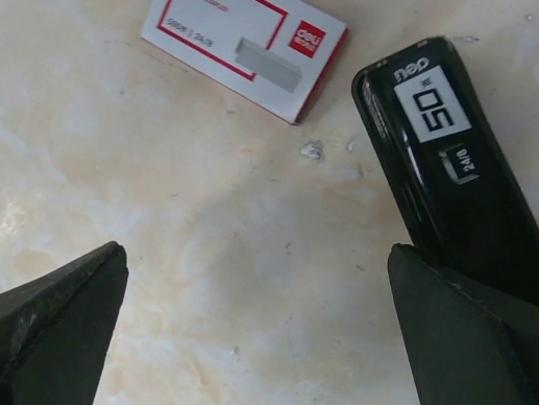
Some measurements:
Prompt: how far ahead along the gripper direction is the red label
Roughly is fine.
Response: 6 centimeters.

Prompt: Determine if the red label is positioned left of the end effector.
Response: No.

